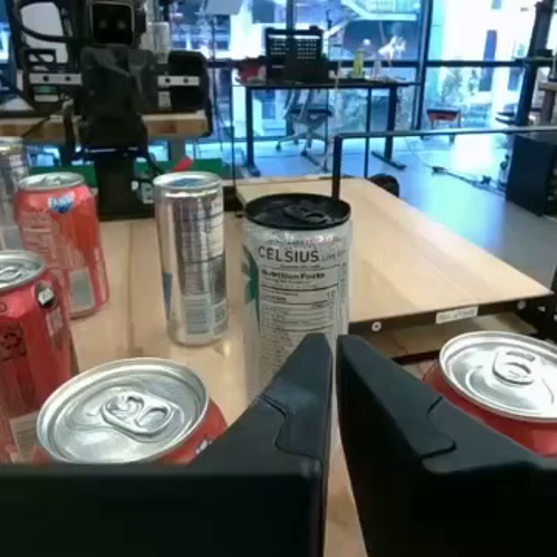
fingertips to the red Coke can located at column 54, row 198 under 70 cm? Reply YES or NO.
YES
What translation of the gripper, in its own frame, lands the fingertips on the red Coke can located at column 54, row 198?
20.7 cm left, 3.1 cm down, 31.0 cm forward
